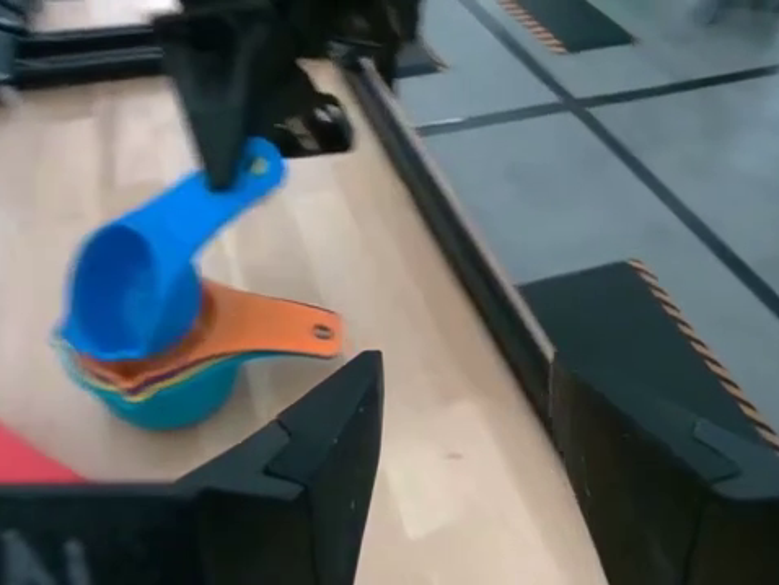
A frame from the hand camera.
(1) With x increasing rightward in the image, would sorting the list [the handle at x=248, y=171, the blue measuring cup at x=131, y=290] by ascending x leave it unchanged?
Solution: no
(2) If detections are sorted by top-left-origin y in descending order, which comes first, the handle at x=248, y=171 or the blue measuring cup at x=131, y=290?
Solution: the blue measuring cup
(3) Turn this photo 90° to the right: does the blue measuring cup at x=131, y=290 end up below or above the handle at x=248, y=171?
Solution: above
